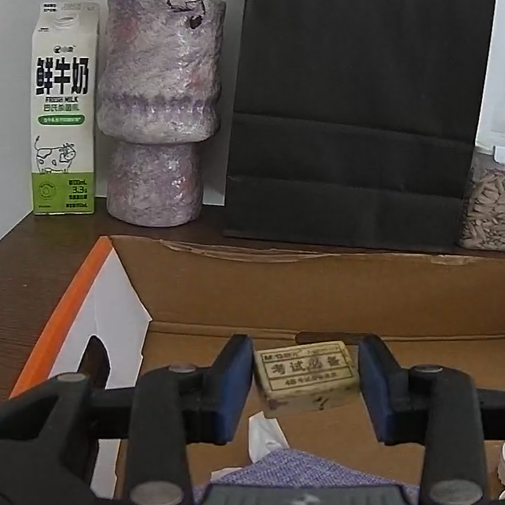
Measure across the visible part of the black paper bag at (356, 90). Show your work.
Physical size ≈ 25.1 cm
Edges: (237, 76), (480, 106)
Size in the image = sqrt((480 - 237)^2 + (106 - 76)^2) = 245 px
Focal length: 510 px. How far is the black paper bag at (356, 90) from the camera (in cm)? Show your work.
Depth = focal length * physical size / size in the image = 510 * 25.1 / 245 = 52.2 cm
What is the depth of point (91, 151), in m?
0.521
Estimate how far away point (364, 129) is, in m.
0.515
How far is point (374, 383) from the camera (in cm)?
11.4
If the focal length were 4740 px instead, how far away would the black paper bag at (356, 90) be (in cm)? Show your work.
Depth = focal length * physical size / size in the image = 4740 * 25.1 / 245 = 485.6 cm
